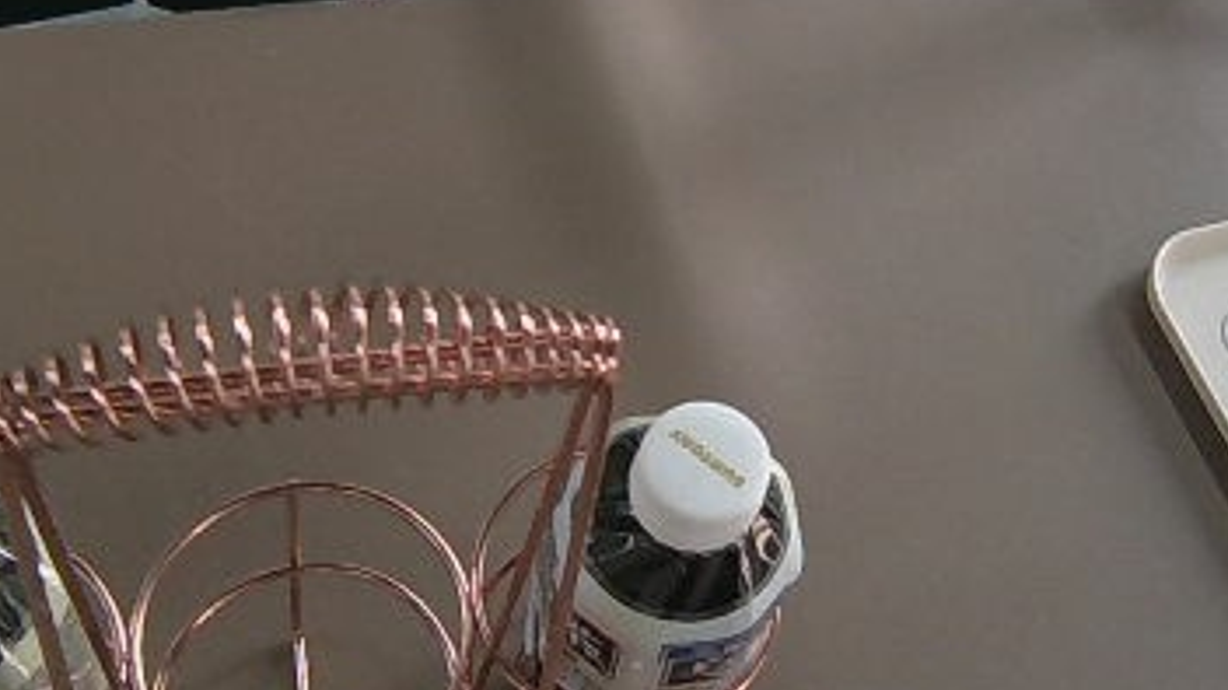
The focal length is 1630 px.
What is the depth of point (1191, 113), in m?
0.76
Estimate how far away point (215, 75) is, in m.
0.66
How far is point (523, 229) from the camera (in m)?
0.65
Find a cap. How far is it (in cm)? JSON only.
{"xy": [701, 467], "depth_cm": 35.8}
